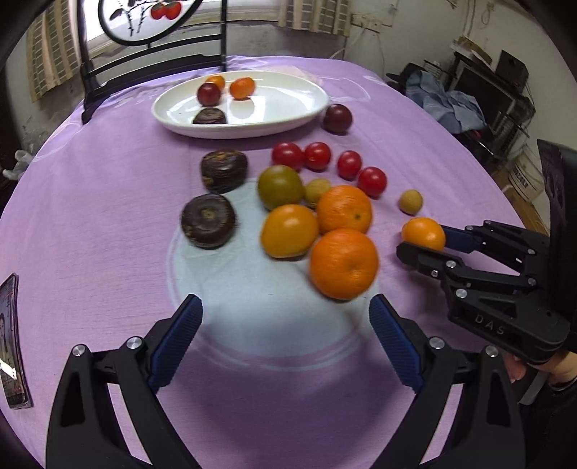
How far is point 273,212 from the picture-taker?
0.149 metres

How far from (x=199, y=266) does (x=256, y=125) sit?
0.146 metres

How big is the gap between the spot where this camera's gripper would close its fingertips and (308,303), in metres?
0.023

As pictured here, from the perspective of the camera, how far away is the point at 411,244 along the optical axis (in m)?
0.143

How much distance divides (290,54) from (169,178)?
111.0cm

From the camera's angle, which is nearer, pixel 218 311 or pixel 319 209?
pixel 218 311

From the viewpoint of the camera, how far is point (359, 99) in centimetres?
34.8

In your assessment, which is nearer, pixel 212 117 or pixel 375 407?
pixel 375 407

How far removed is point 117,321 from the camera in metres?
0.119

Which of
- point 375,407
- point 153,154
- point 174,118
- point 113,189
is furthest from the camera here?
point 174,118

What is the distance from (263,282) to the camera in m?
0.150

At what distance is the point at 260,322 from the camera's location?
13.4 centimetres

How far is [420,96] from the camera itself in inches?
31.08

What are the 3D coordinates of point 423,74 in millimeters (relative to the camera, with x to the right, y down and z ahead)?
(706, -831, 736)

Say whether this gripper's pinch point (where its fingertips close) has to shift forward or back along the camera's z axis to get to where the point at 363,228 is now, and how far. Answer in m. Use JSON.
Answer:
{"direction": "forward", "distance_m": 0.021}

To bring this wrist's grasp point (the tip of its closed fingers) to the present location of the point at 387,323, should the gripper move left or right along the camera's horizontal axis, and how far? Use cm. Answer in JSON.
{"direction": "right", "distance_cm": 4.7}

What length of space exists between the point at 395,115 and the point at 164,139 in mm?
387

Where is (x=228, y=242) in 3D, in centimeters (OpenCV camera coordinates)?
(-4.3, 0.4, 16.6)

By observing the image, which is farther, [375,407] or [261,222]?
[261,222]

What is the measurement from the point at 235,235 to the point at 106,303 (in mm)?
122

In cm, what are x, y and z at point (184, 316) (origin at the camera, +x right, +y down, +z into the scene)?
(-4.7, 3.6, 9.1)

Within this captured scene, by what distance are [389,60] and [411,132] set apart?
115.8cm

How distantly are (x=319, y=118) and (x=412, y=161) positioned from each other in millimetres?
148

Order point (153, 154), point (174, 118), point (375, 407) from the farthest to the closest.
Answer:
point (174, 118) → point (153, 154) → point (375, 407)

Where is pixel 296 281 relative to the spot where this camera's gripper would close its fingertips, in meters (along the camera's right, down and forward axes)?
(0.008, -0.004, 0.022)

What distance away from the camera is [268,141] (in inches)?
9.61

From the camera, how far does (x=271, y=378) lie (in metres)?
0.114
